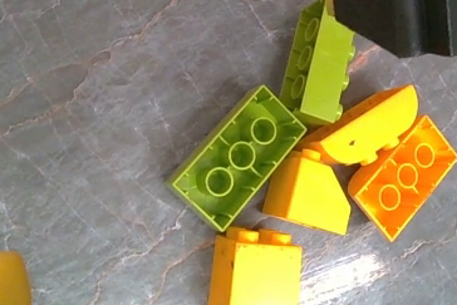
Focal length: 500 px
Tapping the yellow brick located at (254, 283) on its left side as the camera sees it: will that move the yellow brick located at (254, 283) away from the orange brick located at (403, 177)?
No.
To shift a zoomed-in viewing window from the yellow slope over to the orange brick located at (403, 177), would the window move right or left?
Right.
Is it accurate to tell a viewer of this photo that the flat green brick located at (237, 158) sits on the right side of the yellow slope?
No.
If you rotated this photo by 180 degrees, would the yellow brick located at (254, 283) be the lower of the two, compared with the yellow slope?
No.
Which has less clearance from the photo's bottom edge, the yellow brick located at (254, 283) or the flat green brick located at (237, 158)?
The yellow brick.
